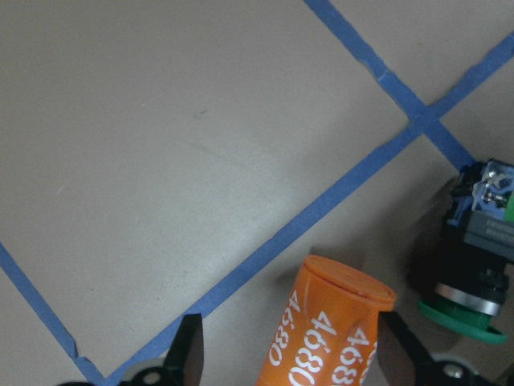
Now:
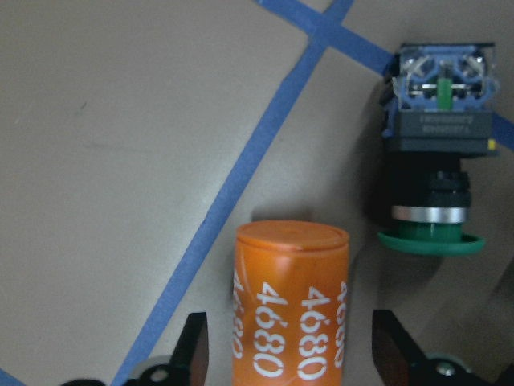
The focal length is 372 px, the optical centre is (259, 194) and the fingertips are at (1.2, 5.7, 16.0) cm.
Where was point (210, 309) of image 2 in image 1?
[248, 314]
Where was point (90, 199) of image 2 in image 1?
[181, 189]
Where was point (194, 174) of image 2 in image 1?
[276, 198]
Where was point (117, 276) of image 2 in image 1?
[180, 260]
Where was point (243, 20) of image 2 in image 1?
[360, 89]
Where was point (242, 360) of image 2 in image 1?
[278, 368]
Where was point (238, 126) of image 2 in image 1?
[326, 172]
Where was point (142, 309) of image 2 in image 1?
[191, 295]
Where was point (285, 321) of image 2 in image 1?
[329, 348]
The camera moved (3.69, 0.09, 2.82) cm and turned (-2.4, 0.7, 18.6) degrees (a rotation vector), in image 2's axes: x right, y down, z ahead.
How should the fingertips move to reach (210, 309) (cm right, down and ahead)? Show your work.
Match in image 1: (248, 314)
Lens distortion: small
Without the rotation = (248, 314) rotated by (2.4, -0.7, -18.6) degrees = (280, 295)
Parallax in x = 280 - 210 = 70 px
Pixels from centre = 280 - 259 = 21 px
Depth = (focal length × move right - pixels from centre × move ahead) / parallax = (372 × 3.69 - 21 × 2.82) / 70 = (1372.68 - 59.22) / 70 = 1313.46 / 70 = 18.8 cm
Right of the camera = (x - centre x) × depth / focal length = (210 - 259) × 18.8 / 372 = -2.5 cm
Down from the camera = (y - centre y) × depth / focal length = (309 - 194) × 18.8 / 372 = 5.8 cm
From the fingertips = (right, down, depth) - fingertips = (-2.5, 5.8, 18.8) - (1.2, 5.7, 16.0) = (-3.7, 0.1, 2.8) cm
Would closing now pinch that exact spot? no
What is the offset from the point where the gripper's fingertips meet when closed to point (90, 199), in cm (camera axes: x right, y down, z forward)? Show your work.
Match in image 1: (181, 189)
Lens distortion: small
Without the rotation = (181, 189) rotated by (2.4, -0.7, -18.6) degrees = (176, 200)
Parallax in x = 176 - 90 = 86 px
Pixels from centre = 176 - 259 = -83 px
Depth = (focal length × move right - pixels from centre × move ahead) / parallax = (372 × 3.69 - (-83) × 2.82) / 86 = (1372.68 - (-234.06)) / 86 = 1606.74 / 86 = 18.7 cm
Right of the camera = (x - centre x) × depth / focal length = (90 - 259) × 18.7 / 372 = -8.5 cm
Down from the camera = (y - centre y) × depth / focal length = (199 - 194) × 18.7 / 372 = 0.3 cm
From the fingertips = (right, down, depth) - fingertips = (-8.5, 0.3, 18.7) - (1.2, 5.7, 16.0) = (-9.7, -5.4, 2.7) cm
Would closing now pinch that exact spot? no
